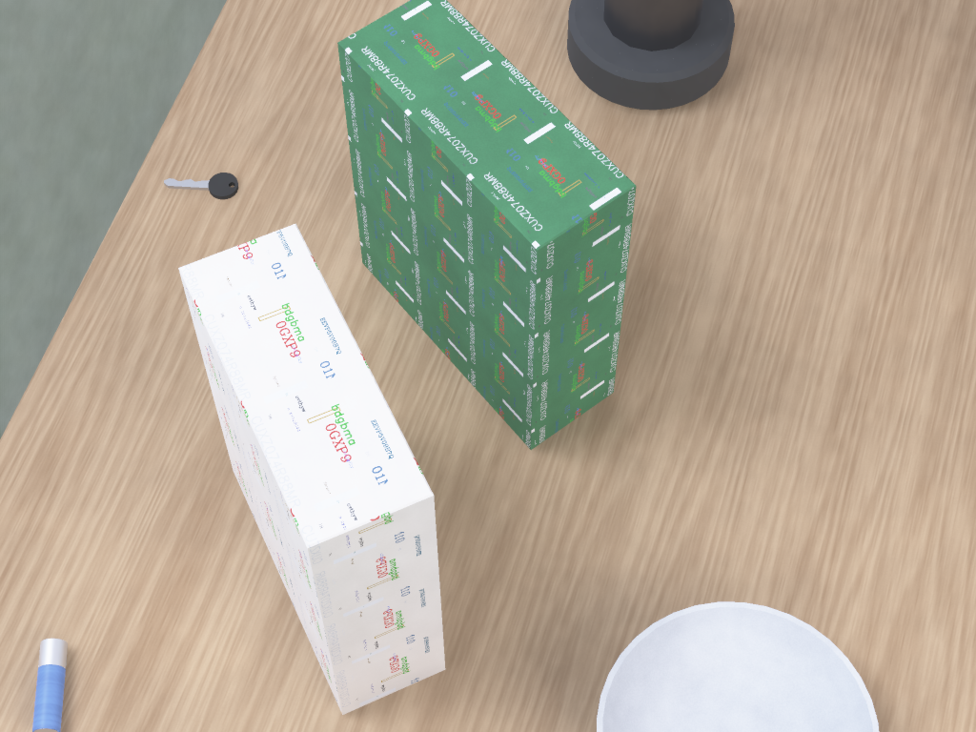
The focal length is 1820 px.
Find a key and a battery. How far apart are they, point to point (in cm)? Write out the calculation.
Key: at (213, 185), depth: about 113.2 cm
Battery: at (50, 685), depth: about 95.3 cm
Gap across the image: about 28.6 cm
Depth gap = 113.2 - 95.3 = 17.9 cm
Straight-line distance = sqrt(gap across the image^2 + depth gap^2) = sqrt(28.6^2 + 17.9^2) = 33.7 cm
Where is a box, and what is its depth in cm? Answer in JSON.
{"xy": [321, 465], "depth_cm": 80.1}
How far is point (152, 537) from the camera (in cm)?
101.3
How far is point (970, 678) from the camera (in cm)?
96.8
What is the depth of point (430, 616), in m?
0.902
